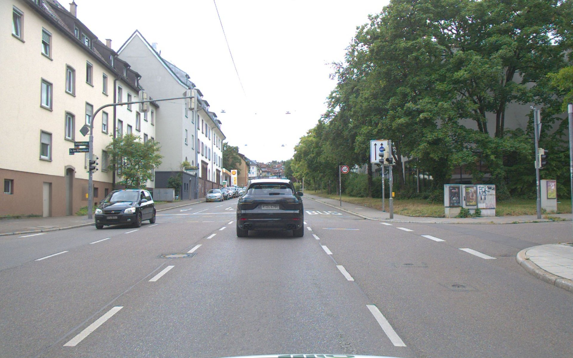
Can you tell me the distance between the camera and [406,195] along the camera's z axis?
37.4m

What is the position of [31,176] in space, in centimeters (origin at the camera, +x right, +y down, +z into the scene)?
(-1425, 2, 2643)

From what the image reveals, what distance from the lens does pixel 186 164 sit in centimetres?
5186

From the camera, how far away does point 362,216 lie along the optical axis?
81.5 ft

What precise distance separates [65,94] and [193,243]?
2284cm

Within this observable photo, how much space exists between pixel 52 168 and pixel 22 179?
3.32 metres

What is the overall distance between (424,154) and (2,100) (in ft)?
72.8

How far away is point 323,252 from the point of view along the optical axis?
1066cm

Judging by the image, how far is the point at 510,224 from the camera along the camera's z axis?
17671 mm

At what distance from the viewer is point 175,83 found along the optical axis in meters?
54.3

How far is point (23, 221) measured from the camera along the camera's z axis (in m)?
22.0

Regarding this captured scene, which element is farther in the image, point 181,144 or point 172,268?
point 181,144

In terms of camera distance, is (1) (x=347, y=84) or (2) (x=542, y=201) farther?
(1) (x=347, y=84)

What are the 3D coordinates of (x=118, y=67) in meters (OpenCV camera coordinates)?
(-16.19, -9.73, 45.25)

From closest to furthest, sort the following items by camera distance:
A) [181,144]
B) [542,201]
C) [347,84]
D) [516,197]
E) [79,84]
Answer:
1. [542,201]
2. [79,84]
3. [516,197]
4. [347,84]
5. [181,144]

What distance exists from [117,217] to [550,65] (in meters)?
25.5

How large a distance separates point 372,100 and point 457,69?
540 cm

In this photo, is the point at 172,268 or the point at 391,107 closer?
the point at 172,268

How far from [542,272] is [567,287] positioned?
0.82 m

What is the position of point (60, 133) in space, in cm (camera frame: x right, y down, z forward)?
(-1437, -255, 3003)

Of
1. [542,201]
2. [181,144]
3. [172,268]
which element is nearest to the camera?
[172,268]

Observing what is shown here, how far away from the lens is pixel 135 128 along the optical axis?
151ft

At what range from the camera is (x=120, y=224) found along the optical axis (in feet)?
59.9
